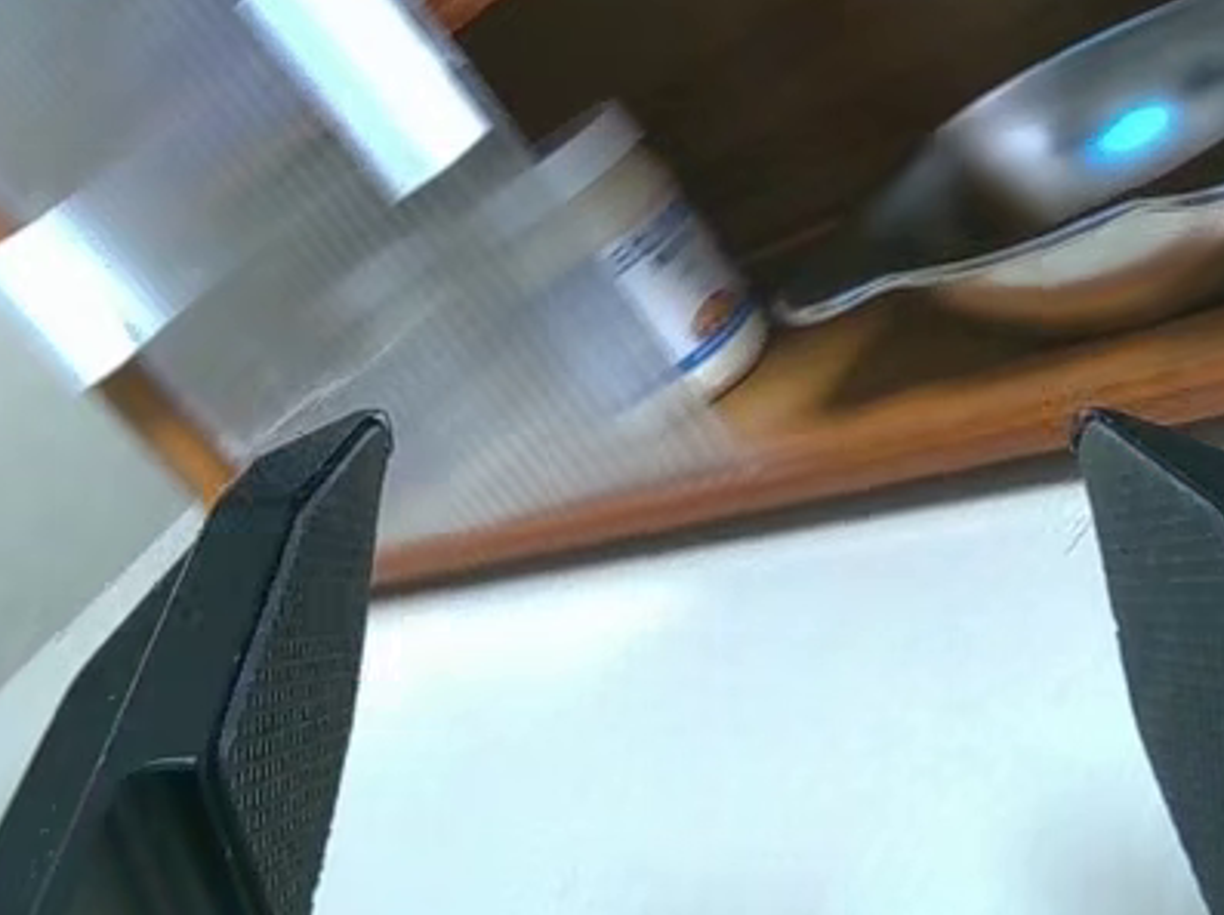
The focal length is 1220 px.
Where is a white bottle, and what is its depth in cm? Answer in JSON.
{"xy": [670, 269], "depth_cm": 39.1}
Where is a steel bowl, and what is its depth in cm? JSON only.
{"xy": [1111, 232], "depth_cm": 24.8}
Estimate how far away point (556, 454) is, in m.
0.379
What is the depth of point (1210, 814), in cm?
8.5
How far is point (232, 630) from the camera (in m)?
0.075
